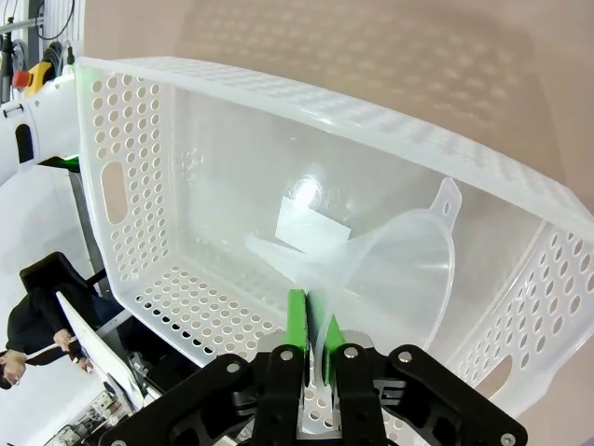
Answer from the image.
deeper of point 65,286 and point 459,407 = point 65,286
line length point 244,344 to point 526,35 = 274 mm
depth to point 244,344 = 255 mm
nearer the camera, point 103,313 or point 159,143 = point 159,143
